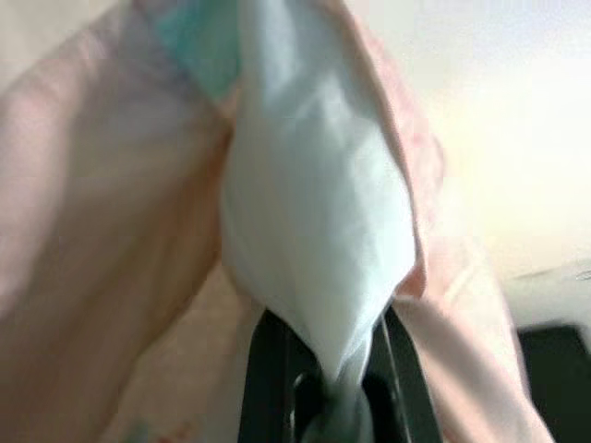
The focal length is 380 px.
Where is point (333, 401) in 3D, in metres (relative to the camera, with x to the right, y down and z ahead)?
(0.007, 0.032, 0.066)

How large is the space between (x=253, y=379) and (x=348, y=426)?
0.72 inches

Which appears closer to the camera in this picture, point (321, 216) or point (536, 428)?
point (321, 216)

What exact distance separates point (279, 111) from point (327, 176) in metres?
0.02

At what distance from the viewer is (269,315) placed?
0.239 ft

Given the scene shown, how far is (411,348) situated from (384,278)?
1.5cm

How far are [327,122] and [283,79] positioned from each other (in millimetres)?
16

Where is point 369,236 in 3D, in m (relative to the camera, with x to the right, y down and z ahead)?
(0.014, 0.003, 0.069)

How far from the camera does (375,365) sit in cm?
6.6

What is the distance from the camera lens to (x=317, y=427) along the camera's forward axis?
67mm

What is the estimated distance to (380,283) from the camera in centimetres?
6.8

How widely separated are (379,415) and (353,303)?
0.02m

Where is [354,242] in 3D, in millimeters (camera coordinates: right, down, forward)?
(10, 4, 67)

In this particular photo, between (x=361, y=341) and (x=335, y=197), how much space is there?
2.6cm

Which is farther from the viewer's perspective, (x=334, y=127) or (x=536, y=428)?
(x=536, y=428)

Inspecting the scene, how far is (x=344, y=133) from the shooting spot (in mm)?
75

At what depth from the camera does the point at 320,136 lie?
7.5 cm

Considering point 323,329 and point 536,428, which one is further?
point 536,428

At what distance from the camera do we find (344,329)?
0.07 meters

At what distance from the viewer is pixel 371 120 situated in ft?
0.25

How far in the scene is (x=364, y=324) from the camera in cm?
6.5
